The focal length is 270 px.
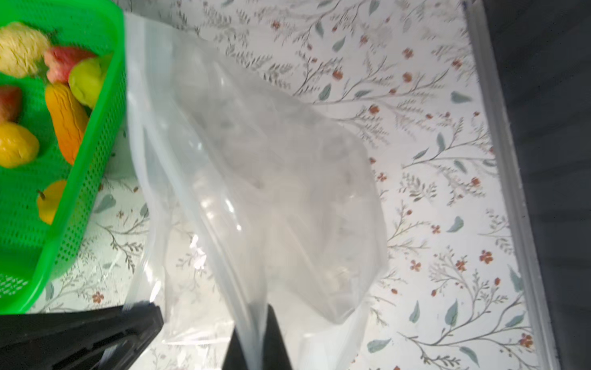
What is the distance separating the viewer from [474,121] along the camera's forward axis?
43.2 cm

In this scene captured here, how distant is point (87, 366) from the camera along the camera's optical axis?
5.04 inches

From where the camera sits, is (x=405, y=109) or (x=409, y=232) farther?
(x=405, y=109)

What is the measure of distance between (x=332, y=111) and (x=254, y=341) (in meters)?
0.368

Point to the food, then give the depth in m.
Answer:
(11, 48), 0.305 m

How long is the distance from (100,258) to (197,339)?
0.536ft

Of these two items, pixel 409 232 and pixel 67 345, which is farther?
pixel 409 232

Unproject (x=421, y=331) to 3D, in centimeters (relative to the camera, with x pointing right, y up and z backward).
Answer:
(15.1, -16.8, -37.4)

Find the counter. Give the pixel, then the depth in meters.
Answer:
(428, 141), 0.419 meters

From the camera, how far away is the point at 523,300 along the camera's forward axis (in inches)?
15.61

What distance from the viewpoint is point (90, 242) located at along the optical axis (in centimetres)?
33.6

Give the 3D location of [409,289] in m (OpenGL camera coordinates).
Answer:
(0.141, -0.124, -0.380)

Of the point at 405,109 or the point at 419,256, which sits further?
the point at 405,109

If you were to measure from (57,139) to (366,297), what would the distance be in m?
0.446

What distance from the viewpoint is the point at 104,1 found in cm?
29.5

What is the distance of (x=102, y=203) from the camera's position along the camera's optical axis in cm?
34.6

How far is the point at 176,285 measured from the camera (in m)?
0.341

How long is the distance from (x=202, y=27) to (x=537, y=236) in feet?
1.925

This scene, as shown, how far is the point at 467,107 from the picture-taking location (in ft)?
1.426
